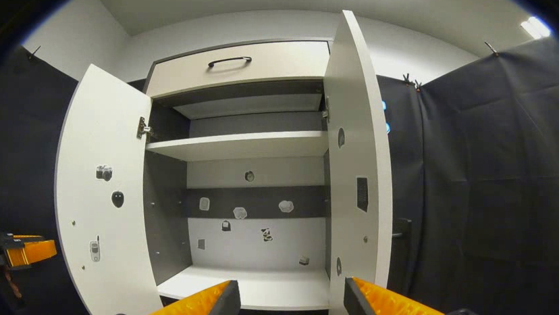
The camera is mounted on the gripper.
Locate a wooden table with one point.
I don't see a wooden table.
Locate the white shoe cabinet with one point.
(248, 146)
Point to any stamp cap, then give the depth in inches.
This photo doesn't show any stamp cap.
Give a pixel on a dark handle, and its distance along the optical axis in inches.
(228, 61), 20.2 in
